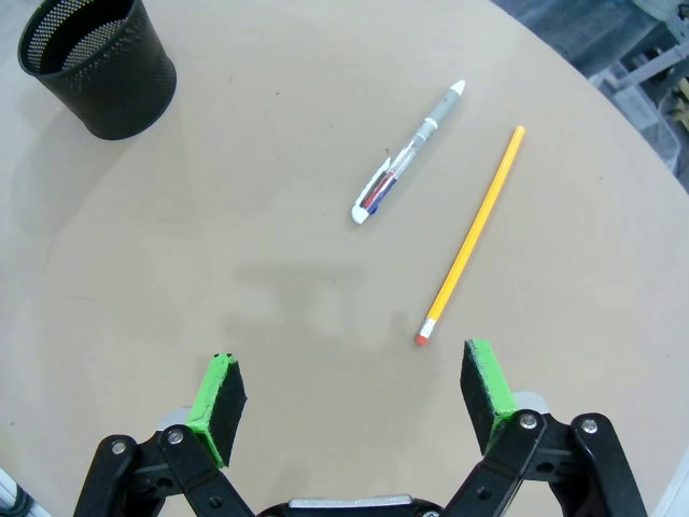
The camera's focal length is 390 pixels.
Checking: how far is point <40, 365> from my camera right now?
21.3 centimetres
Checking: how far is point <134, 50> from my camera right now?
17.0 centimetres
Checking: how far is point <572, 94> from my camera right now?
29.4 centimetres
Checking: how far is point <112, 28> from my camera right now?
20.2 centimetres
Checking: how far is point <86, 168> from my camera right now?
23.0 centimetres
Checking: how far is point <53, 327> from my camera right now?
21.8 centimetres
